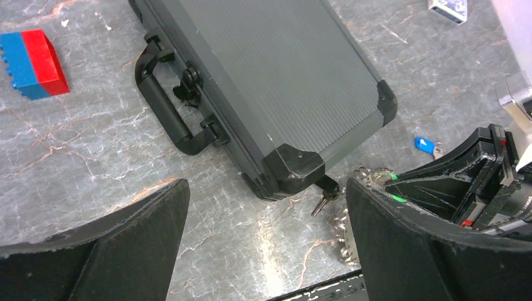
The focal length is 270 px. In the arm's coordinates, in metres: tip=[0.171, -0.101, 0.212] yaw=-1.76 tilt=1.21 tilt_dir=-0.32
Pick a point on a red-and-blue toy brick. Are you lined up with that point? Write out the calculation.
Red-and-blue toy brick: pixel (30, 56)
Going straight down, the gripper lands at: (216, 213)
Gap right in the picture ≈ -0.208 m
Gap up in the picture ≈ 0.158 m
Picture right, in the arm's axes = (cos(yaw), sin(yaw)) = (cos(-1.76), sin(-1.76)) = (-0.188, -0.982)
Picture up, in the arm's axes = (-sin(yaw), cos(yaw)) = (0.982, -0.188)
Move = gap right × picture right + gap up × picture up = -0.208 × (-0.188, -0.982) + 0.158 × (0.982, -0.188) = (0.194, 0.175) m
Target = tip + move = (0.171, -0.101) + (0.194, 0.175) = (0.365, 0.074) m
Length of the move = √(0.194² + 0.175²) = 0.261 m
Lined up (within 0.02 m)? 0.261 ≥ 0.02, so no
